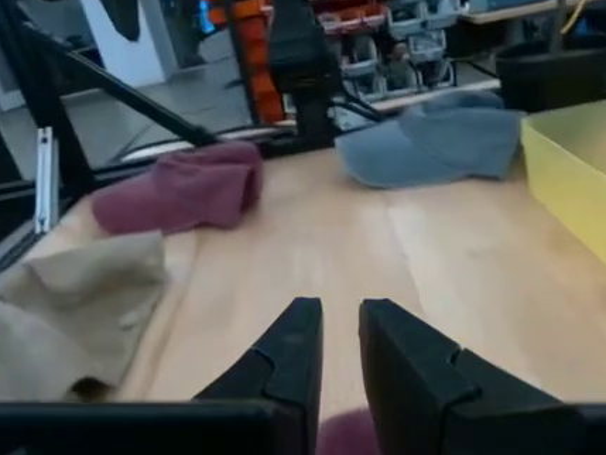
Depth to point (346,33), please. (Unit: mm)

2142 mm.

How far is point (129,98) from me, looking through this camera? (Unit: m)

Roughly 0.608 m.

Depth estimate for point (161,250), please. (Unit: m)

That's 0.400 m.

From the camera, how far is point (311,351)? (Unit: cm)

The depth is 7.4 cm.

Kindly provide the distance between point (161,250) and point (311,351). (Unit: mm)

I'd say 349 mm.

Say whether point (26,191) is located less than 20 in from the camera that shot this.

no

